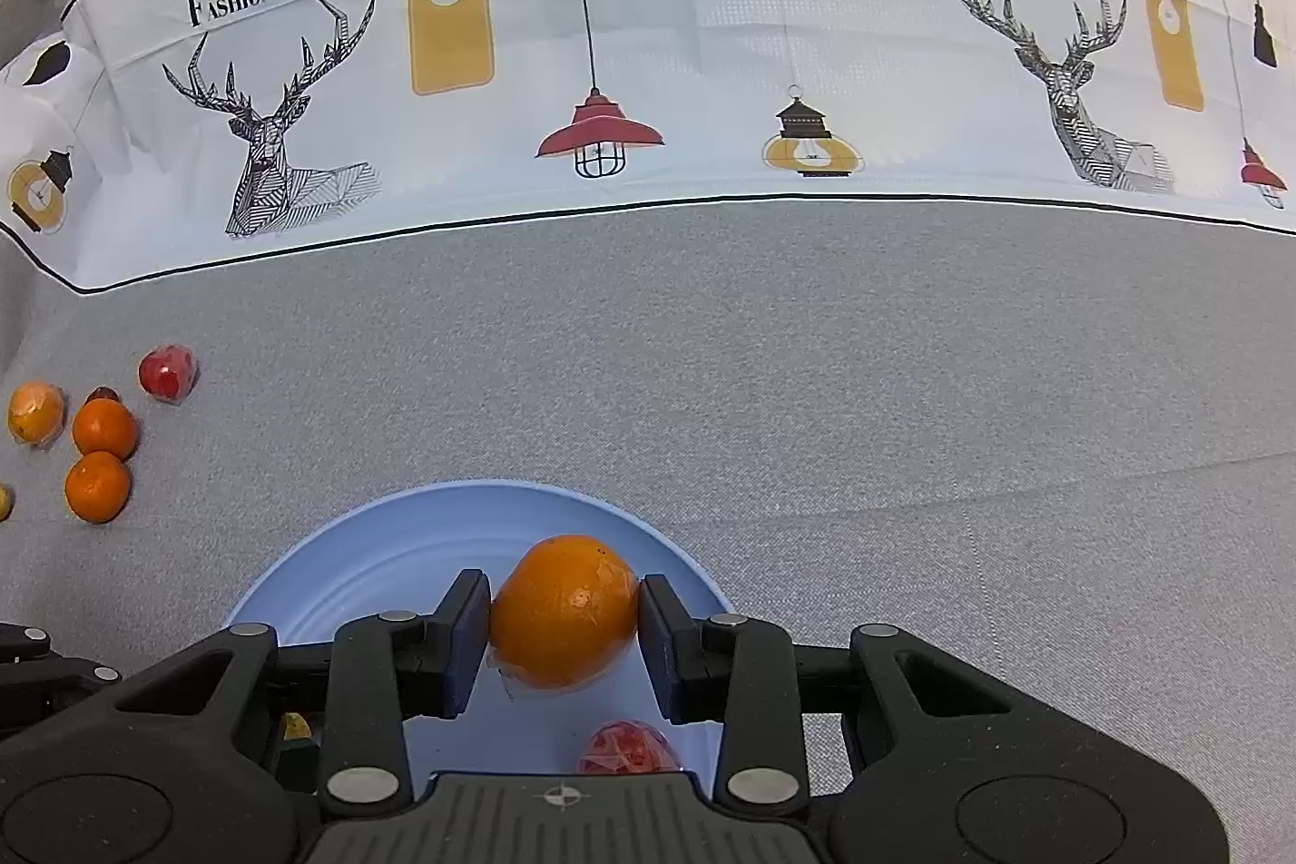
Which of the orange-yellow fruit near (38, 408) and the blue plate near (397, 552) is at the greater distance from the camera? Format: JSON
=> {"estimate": "orange-yellow fruit"}
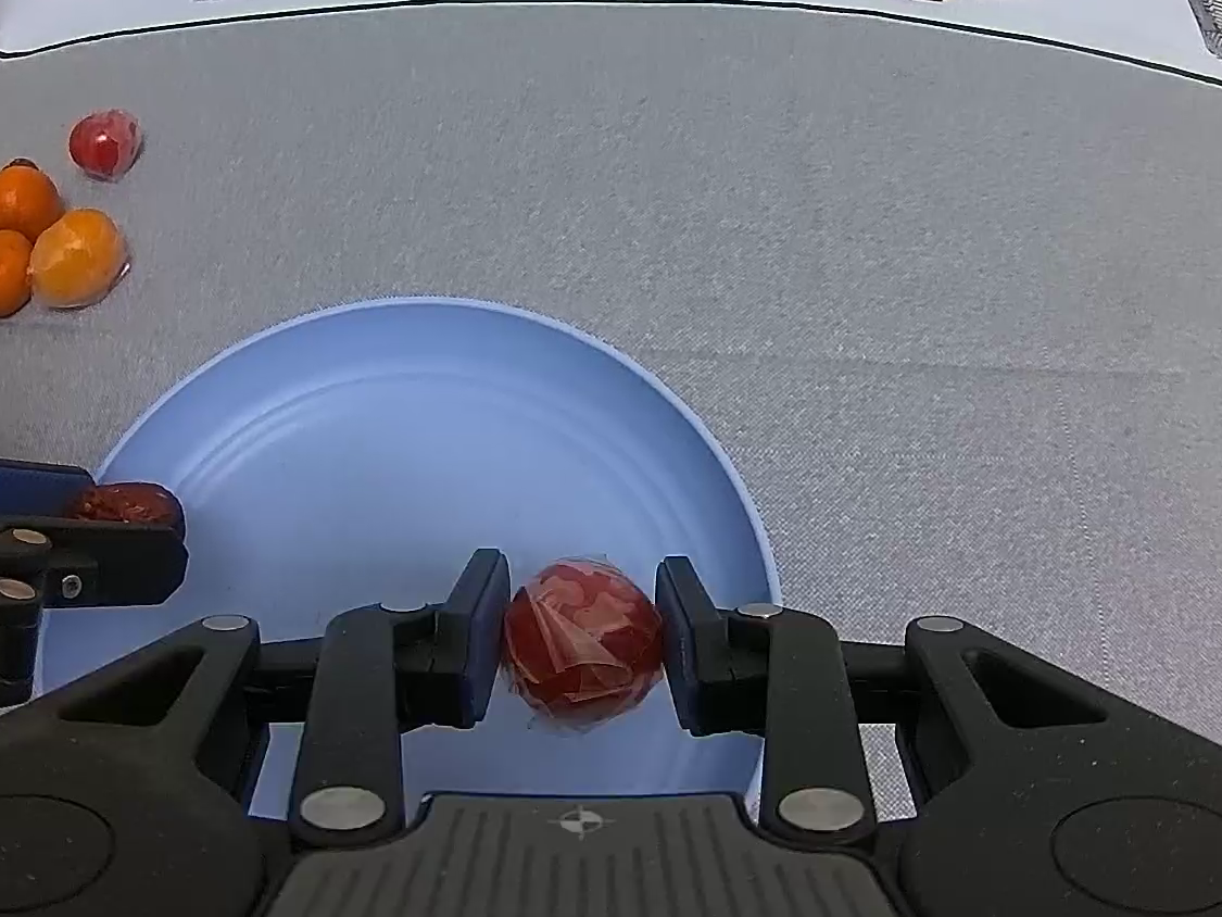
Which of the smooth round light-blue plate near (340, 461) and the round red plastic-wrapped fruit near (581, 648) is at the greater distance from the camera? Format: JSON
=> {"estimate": "smooth round light-blue plate"}
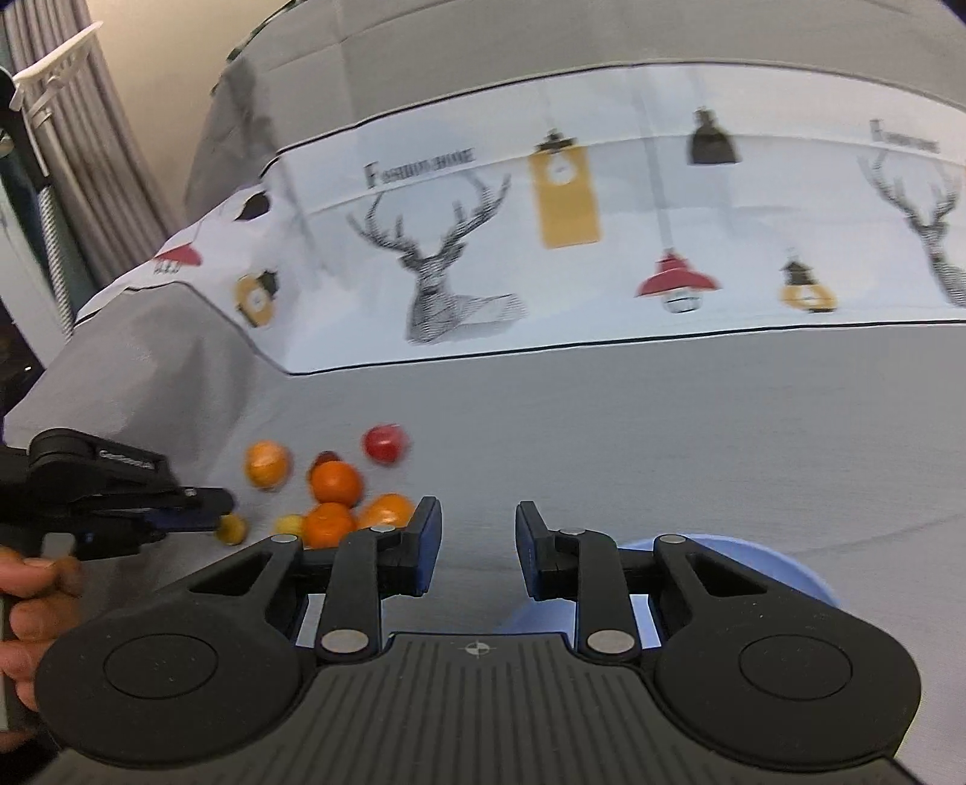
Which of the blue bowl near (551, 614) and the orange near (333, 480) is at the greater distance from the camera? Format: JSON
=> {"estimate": "orange"}
